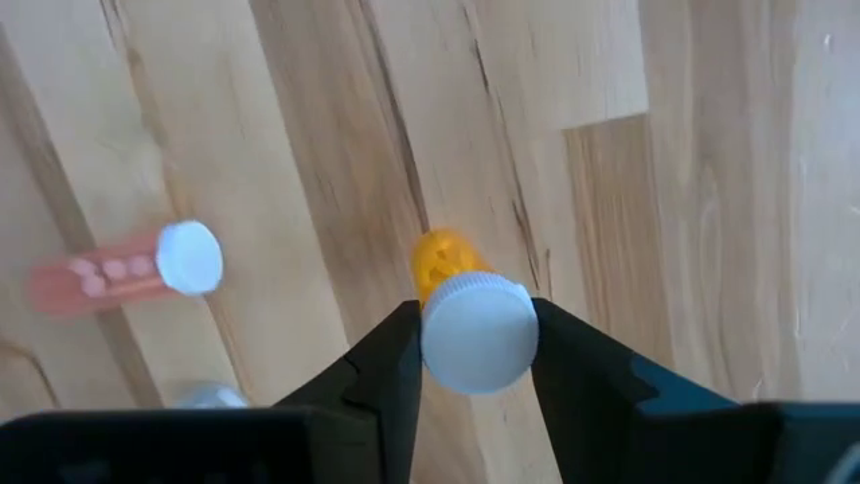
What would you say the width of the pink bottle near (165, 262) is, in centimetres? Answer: 2.4cm
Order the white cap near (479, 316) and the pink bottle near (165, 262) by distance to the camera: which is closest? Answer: the white cap
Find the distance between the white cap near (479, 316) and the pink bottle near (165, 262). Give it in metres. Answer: 0.116m
